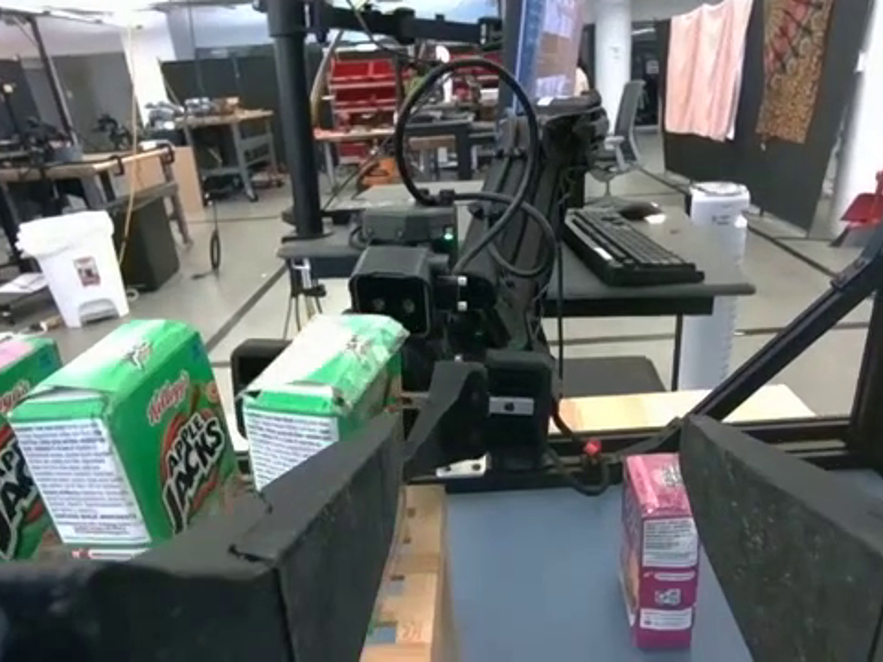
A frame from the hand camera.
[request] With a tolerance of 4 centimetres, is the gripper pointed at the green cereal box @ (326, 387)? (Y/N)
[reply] N
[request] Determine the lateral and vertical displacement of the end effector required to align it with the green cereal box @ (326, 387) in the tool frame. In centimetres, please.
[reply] To line the gripper up with the green cereal box @ (326, 387) in its own frame, it should move 6.6 centimetres to the left and 3.1 centimetres down.
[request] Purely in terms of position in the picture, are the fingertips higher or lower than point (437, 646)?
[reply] The fingertips are higher in the picture.
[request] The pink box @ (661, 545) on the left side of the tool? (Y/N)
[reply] N
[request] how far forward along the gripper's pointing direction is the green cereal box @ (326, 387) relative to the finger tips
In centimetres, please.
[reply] Only counting the approach direction, the green cereal box @ (326, 387) is forward of the fingertip plane by 9.0 centimetres.
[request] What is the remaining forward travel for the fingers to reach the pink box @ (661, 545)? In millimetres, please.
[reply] Ignoring sideways offset, the pink box @ (661, 545) is ahead of the fingertips along the tool axis by 222 millimetres.
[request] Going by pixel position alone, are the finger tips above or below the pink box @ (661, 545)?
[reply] In the frame, the finger tips are above the pink box @ (661, 545).
